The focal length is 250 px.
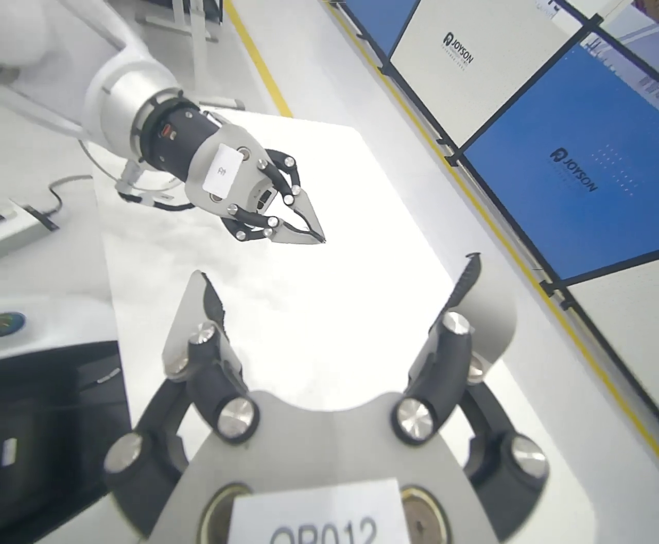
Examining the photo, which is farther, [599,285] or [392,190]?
[599,285]

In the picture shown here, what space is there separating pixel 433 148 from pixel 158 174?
2.42 m

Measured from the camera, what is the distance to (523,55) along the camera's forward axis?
1706 mm

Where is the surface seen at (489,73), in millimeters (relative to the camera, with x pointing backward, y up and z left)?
(-1888, 1516, -1283)

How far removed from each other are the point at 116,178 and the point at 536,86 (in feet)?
8.37

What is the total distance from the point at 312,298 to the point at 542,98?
7.851 ft

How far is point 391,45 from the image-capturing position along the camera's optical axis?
243.5 cm

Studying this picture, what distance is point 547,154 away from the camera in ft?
5.70

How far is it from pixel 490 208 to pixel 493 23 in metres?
1.42

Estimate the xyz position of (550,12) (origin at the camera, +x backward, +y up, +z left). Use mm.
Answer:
(-1552, 1684, -1477)

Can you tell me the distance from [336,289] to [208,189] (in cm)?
26.5

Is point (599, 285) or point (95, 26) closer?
point (95, 26)

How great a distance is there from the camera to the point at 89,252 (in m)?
0.85

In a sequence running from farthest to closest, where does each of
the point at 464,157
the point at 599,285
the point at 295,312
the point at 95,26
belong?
the point at 464,157 → the point at 599,285 → the point at 295,312 → the point at 95,26

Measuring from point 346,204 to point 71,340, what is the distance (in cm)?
62.9

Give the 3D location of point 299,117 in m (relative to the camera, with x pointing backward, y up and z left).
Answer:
(-1.654, 1.018, 0.234)

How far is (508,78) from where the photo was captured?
1.80m

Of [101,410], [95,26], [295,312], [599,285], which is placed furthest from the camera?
[599,285]

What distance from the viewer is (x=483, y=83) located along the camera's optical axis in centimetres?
193.3

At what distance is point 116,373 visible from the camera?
51.3 cm

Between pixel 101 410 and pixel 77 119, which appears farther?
pixel 101 410

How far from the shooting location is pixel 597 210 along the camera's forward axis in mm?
1581

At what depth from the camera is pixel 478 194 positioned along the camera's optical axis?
2.14m
